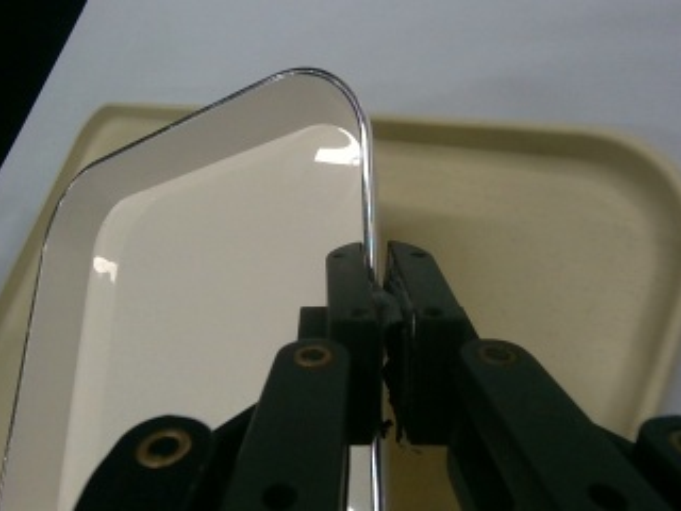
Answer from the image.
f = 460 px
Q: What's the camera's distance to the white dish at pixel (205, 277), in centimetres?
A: Around 18.0 centimetres.
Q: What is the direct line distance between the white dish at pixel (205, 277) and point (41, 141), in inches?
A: approx 13.7 inches
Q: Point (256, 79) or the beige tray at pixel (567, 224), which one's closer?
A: the beige tray at pixel (567, 224)
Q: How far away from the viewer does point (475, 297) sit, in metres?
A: Looks like 0.135 metres.
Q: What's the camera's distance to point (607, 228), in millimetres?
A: It's 119 millimetres away.
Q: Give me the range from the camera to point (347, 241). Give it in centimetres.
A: About 14.2 centimetres from the camera.
